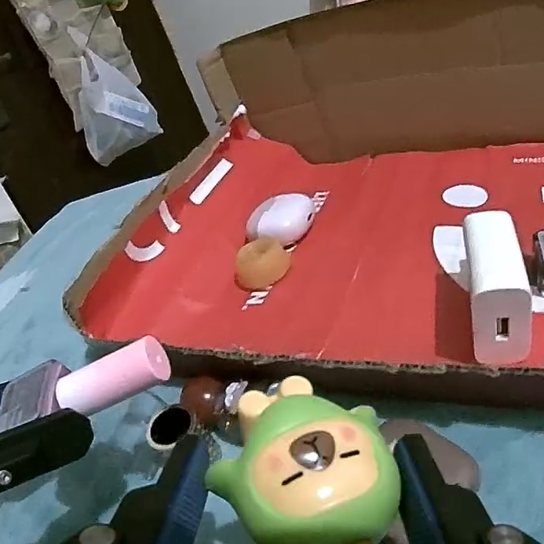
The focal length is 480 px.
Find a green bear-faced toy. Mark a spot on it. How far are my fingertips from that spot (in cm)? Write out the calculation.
Where the fingertips would meet: pixel (303, 457), depth: about 12.9 cm
Green bear-faced toy: pixel (312, 486), depth: about 9.6 cm
Forward = object depth - fingertip depth = 9.6 - 12.9 = -3.3 cm
Right of the fingertips: about 0.2 cm
Down from the fingertips: about -0.3 cm
Distance = sqrt(forward^2 + right^2 + down^2) = sqrt((-3.3)^2 + 0.2^2 + (-0.3)^2) = 3.3 cm
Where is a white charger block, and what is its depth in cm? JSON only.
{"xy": [500, 291], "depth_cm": 17.8}
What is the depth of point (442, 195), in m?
0.323
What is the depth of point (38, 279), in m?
0.471
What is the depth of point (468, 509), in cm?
8.3
